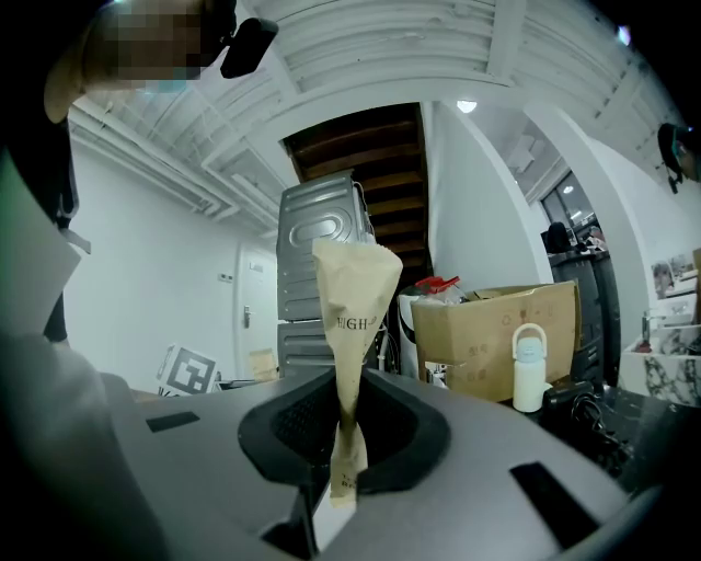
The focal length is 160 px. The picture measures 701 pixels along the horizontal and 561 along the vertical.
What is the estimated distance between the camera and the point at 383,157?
130.7 cm

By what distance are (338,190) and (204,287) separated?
6.233ft

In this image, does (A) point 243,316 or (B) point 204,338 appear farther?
(A) point 243,316

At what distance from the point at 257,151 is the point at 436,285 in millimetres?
1783

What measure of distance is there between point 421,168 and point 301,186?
123.1 centimetres

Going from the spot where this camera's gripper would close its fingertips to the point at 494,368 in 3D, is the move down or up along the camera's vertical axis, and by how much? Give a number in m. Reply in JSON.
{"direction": "down", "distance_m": 0.177}

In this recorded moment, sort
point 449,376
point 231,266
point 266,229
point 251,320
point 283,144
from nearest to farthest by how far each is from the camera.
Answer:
point 449,376 < point 283,144 < point 231,266 < point 251,320 < point 266,229

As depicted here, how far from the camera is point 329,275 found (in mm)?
81

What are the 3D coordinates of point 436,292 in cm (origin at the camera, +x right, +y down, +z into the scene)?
(36.7, 3.4, 66.4)

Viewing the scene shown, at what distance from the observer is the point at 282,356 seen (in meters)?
0.78

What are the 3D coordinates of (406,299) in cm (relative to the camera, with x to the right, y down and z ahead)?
(47.6, 13.2, 136.1)

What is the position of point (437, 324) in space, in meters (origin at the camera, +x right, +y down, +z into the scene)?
(0.261, 0.123, 0.458)

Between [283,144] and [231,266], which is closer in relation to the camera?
[283,144]

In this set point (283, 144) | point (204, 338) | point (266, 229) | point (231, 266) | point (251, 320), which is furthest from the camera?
point (266, 229)

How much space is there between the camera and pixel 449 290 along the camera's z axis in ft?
2.05

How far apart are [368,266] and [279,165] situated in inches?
73.81

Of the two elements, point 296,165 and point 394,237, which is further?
point 394,237

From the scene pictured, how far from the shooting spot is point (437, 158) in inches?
50.90

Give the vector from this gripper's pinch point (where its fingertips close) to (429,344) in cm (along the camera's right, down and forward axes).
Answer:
(28.7, 16.2, 43.0)

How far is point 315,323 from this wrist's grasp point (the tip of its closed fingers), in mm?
679

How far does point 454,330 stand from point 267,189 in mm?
2301

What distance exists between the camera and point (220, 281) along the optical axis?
1799 mm

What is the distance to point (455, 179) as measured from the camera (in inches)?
43.58

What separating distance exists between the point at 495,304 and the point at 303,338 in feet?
2.49

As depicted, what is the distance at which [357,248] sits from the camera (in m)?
0.08

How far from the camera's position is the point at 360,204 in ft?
3.06

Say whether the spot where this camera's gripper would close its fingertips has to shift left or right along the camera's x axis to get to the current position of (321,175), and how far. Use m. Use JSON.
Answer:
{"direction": "left", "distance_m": 0.281}
